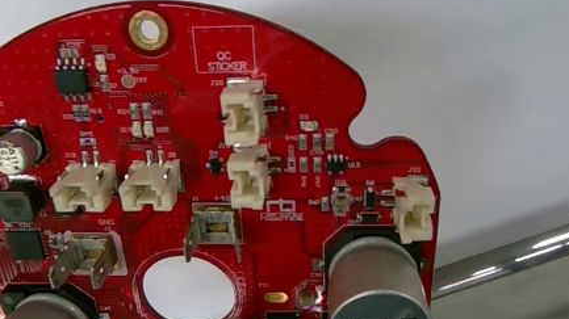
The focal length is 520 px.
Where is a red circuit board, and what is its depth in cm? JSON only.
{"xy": [312, 104], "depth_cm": 8.5}
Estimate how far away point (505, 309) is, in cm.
16.0
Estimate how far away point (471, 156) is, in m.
0.16
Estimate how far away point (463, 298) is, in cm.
16.5
